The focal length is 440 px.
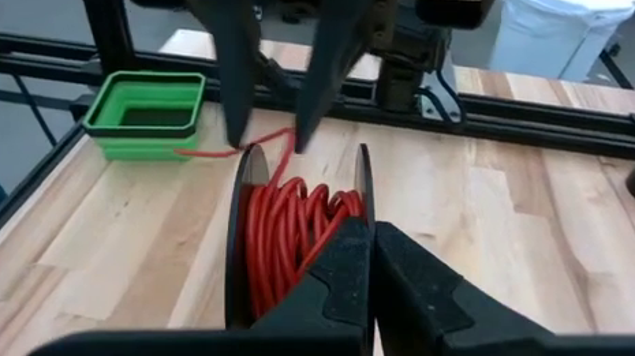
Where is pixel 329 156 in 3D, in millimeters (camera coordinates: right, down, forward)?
(15, -26, 513)

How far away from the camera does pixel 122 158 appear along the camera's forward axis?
1.591 feet

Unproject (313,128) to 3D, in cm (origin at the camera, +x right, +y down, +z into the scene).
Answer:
(-0.2, -2.0, 17.7)

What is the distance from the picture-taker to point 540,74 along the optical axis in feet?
5.19

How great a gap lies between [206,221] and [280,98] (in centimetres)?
20.1

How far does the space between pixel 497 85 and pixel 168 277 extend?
1.718ft

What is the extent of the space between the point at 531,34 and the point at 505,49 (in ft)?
0.41

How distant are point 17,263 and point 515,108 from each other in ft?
1.91

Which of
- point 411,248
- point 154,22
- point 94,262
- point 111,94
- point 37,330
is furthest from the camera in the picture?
point 154,22

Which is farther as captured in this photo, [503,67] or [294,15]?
[503,67]

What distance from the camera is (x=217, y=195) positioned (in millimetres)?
458

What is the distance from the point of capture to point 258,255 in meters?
0.12

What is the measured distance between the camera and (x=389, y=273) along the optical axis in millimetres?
82

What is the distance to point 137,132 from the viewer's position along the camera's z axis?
1.497 feet

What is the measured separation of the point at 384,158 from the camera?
1.689ft

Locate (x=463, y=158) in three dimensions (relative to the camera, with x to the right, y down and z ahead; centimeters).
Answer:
(17.5, -2.3, 52.3)

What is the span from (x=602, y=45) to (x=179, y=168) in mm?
1633

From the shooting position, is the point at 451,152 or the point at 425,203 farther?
the point at 451,152

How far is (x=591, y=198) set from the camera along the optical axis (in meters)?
0.49

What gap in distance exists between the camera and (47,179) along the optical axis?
46.0cm

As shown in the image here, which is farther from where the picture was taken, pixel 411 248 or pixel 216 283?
pixel 216 283

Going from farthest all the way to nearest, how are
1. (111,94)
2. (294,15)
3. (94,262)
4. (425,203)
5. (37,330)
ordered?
(111,94)
(425,203)
(94,262)
(37,330)
(294,15)

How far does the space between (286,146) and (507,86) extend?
0.36m
